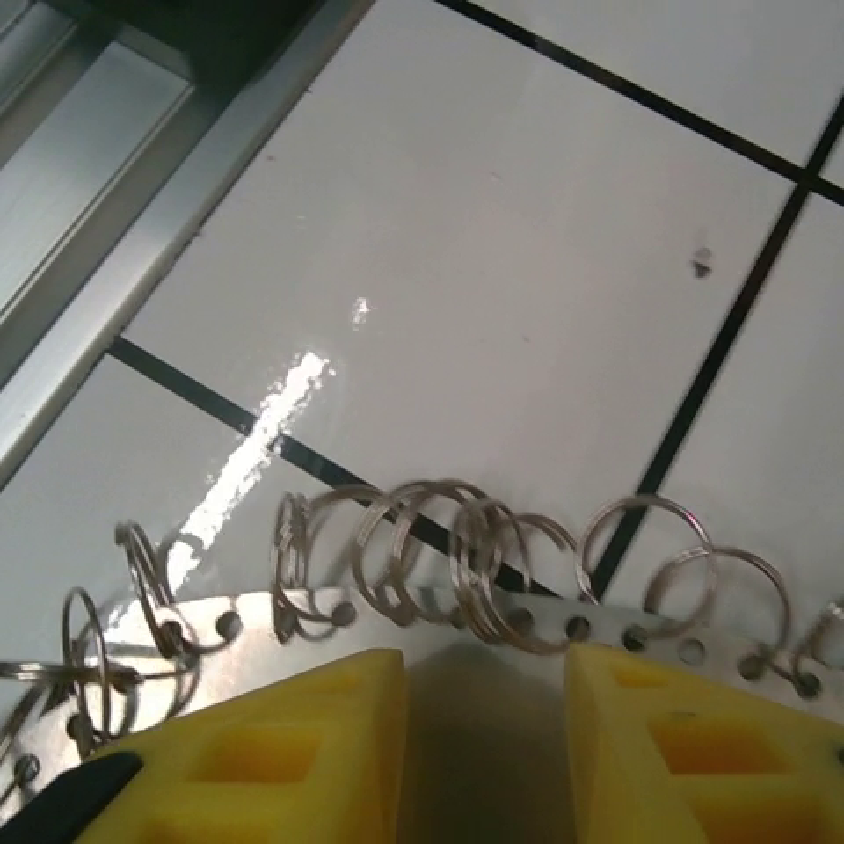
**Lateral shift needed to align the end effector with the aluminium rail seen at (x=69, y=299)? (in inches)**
Looks like 3.1 in left.

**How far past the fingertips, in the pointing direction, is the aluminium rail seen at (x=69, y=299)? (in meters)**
0.059 m.

